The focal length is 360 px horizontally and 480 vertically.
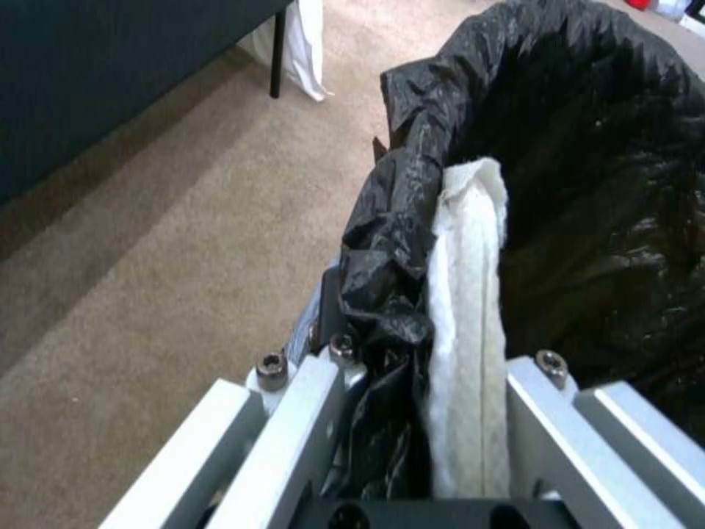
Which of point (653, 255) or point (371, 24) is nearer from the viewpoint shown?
point (653, 255)

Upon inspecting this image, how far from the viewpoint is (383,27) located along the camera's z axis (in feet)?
4.476

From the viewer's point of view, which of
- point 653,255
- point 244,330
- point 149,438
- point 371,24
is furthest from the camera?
point 371,24

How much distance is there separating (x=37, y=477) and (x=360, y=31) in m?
1.254

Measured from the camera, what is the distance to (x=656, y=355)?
0.624ft

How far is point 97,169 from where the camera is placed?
0.674 meters

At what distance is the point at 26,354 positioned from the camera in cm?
48.8

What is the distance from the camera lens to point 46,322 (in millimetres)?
515

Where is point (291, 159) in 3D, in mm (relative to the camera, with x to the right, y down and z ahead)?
(-138, -180, 833)

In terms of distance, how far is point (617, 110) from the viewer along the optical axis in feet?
0.543

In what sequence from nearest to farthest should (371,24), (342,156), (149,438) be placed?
(149,438)
(342,156)
(371,24)

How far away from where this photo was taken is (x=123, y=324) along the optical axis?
541 mm

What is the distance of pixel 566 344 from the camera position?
21.3 centimetres

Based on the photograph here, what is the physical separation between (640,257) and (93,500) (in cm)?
56.5

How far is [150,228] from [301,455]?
673mm

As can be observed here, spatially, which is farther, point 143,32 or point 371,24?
point 371,24

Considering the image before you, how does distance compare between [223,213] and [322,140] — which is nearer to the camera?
[223,213]

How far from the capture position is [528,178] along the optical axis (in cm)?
19.2

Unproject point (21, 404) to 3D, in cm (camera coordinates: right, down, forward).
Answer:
(-42.4, 13.6, 45.9)

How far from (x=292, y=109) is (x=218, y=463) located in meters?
0.931

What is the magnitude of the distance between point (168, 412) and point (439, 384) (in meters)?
0.508

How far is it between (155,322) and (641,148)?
1.963 ft

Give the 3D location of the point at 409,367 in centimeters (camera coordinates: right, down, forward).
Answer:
(1.5, 2.0, 9.4)
